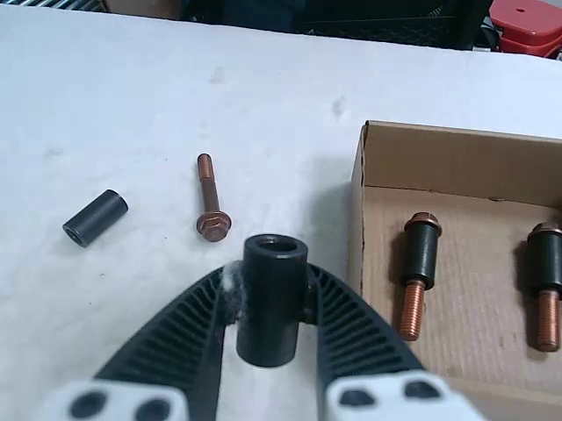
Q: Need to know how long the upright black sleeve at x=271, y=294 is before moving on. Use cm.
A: 4.1
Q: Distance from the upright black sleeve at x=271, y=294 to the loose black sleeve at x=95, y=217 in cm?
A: 16.1
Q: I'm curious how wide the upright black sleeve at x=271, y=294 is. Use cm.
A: 2.0
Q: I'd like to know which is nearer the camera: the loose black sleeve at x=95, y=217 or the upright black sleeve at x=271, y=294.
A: upright black sleeve
